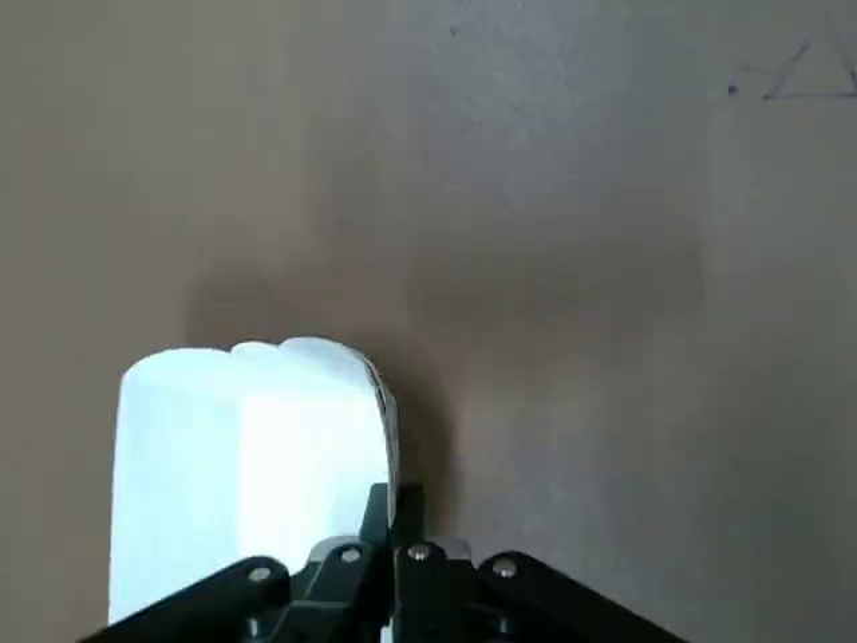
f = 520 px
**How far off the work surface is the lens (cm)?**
16.8 cm.

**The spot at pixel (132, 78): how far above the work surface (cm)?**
0.0 cm.

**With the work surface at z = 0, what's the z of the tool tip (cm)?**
3.2 cm.

